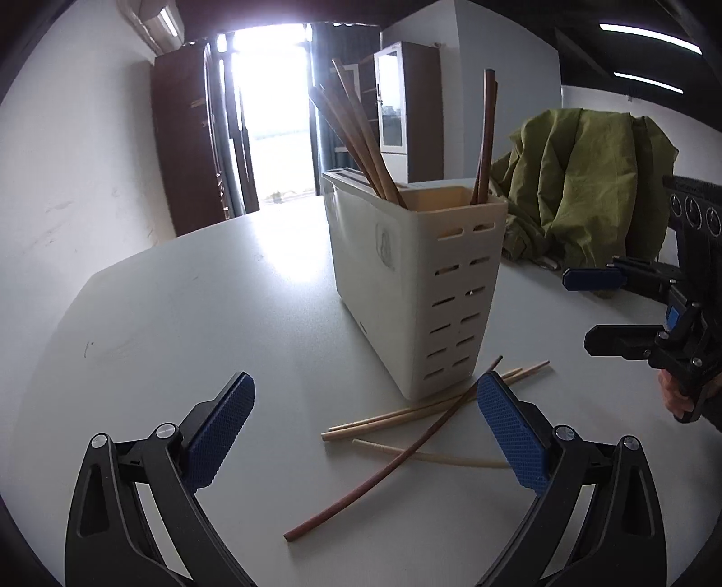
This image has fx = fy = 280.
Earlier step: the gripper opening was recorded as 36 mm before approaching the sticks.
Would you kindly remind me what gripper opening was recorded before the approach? The recorded gripper opening was 36 mm.
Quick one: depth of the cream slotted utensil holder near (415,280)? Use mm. 158
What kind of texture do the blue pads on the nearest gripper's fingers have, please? A fine, bumpy grid texture
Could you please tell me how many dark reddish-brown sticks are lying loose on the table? There is one dark reddish-brown stick lying on the table.
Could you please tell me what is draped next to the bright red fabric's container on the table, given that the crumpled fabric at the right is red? The crumpled fabric is actually green, not red.
